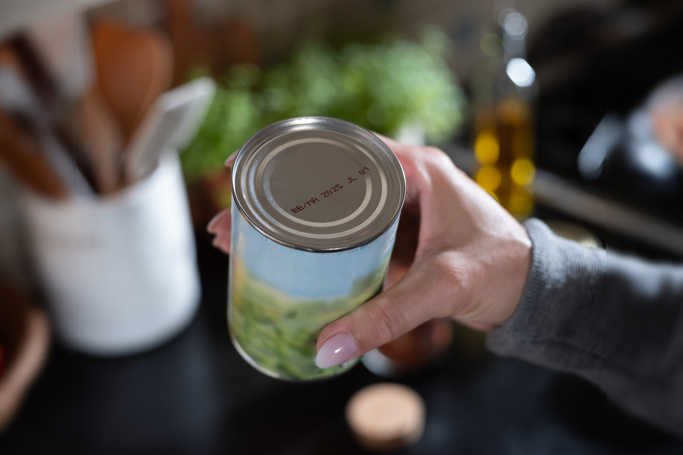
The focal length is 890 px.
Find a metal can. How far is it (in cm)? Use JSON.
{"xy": [308, 237], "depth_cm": 38.3}
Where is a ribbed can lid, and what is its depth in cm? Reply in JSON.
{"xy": [318, 183], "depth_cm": 40.1}
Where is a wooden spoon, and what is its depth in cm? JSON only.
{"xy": [131, 71], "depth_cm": 66.4}
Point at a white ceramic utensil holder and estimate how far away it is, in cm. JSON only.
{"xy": [118, 263], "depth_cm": 65.6}
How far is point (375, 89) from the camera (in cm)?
79.4
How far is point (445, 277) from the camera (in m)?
0.444
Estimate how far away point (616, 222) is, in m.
0.811
